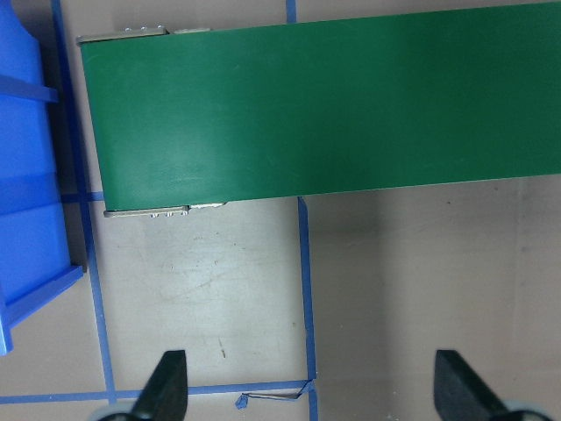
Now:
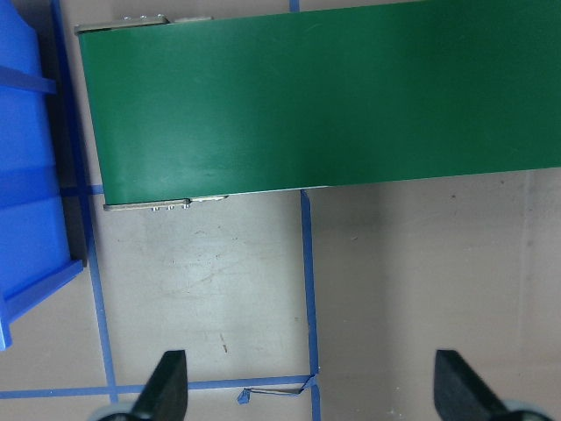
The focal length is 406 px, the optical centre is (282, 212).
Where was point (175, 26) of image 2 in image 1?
[175, 37]
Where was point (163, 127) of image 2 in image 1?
[163, 135]
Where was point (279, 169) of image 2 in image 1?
[276, 176]
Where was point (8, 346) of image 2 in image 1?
[9, 350]
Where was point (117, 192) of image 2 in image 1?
[116, 199]
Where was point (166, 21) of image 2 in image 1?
[166, 32]
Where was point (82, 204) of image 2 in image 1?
[83, 211]
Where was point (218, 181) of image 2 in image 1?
[217, 188]
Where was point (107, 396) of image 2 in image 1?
[106, 400]
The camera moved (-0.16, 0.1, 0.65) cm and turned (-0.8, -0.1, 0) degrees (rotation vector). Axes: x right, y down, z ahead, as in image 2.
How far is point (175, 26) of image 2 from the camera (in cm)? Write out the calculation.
Match in image 1: (175, 37)
Lens distortion: small
Corrected for the turn = (175, 37) rotated by (0.8, 0.1, 0) degrees = (175, 30)
Shift in y = 30 − 26 = 4 px, too small to triangulate
Depth ≈ 34.4 cm
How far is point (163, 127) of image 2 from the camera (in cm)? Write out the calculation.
Match in image 1: (163, 135)
Lens distortion: small
Corrected for the turn = (163, 135) rotated by (0.8, 0.1, 0) degrees = (163, 129)
Shift in y = 129 − 127 = 2 px, too small to triangulate
Depth ≈ 36.0 cm
